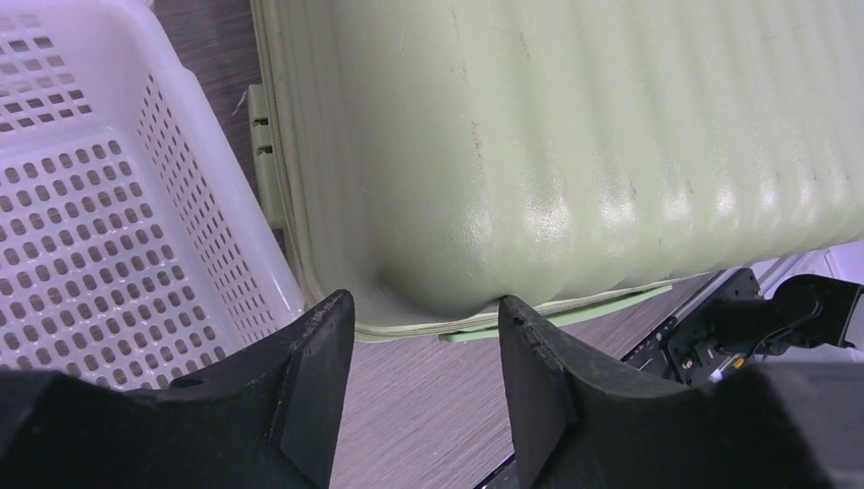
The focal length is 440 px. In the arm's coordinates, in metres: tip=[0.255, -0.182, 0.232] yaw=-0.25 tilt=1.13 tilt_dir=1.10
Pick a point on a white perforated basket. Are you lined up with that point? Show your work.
White perforated basket: pixel (148, 284)
Spot straight below the gripper: (424, 300)
Error right in the picture ≈ -0.113 m
Error up in the picture ≈ 0.023 m
Picture right, in the arm's axes = (cos(yaw), sin(yaw)) = (cos(-0.25), sin(-0.25)) = (0.969, -0.247)
Picture up, in the arm's axes = (-sin(yaw), cos(yaw)) = (0.247, 0.969)
Move = error right × picture right + error up × picture up = -0.113 × (0.969, -0.247) + 0.023 × (0.247, 0.969) = (-0.104, 0.050) m
New position = tip + move = (0.255, -0.182) + (-0.104, 0.050) = (0.151, -0.132) m
Length of the move = √((-0.104)² + 0.050²) = 0.115 m
Lined up (within 0.02 m)? 0.115 ≥ 0.02, so no
